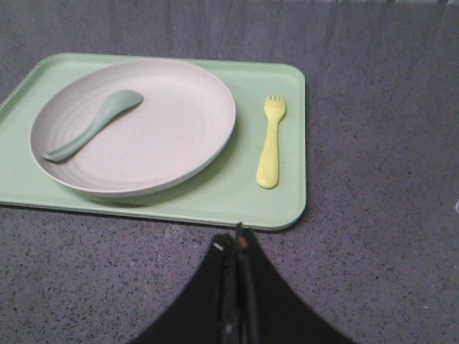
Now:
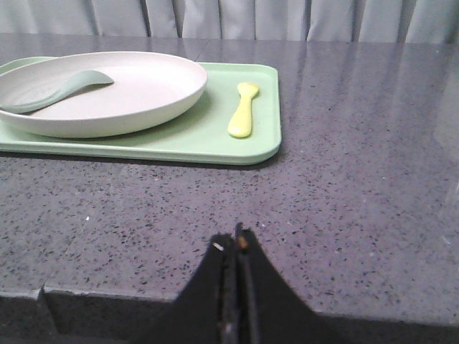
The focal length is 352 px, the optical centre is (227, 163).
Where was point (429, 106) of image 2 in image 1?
[456, 131]
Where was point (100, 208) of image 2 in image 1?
[153, 284]
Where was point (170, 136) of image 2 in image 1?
[203, 184]
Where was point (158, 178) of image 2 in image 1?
[197, 243]
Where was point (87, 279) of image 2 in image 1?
out of view
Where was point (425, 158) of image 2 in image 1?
[439, 217]
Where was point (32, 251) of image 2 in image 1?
[107, 335]
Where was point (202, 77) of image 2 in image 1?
[231, 105]
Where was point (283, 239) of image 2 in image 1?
hidden
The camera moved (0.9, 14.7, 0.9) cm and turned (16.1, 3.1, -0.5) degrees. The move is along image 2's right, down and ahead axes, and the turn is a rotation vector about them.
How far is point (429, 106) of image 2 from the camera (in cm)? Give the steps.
Match in image 1: (456, 131)
Lens distortion: small
Without the rotation = (456, 131) rotated by (-16.1, -3.1, 0.5) degrees = (433, 232)
Shift in y = 232 − 106 = 126 px
Pixels from centre = 232 − 163 = 69 px
Depth = (focal length × move down − pixels from centre × move ahead) ÷ shift = (352 × 14.7 − 69 × 0.9) ÷ 126 = (5174.4 − 62.1) ÷ 126 = 5112.3 ÷ 126 = 40.6 cm
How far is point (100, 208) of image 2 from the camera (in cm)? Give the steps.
Match in image 1: (153, 284)
Lens distortion: small
Without the rotation = (153, 284) rotated by (-16.1, -3.1, 0.5) degrees = (118, 412)
Shift in y = 412 − 208 = 204 px
Pixels from centre = 412 − 163 = 249 px
Depth = (focal length × move down − pixels from centre × move ahead) ÷ shift = (352 × 14.7 − 249 × 0.9) ÷ 204 = (5174.4 − 224.1) ÷ 204 = 4950.3 ÷ 204 = 24.3 cm
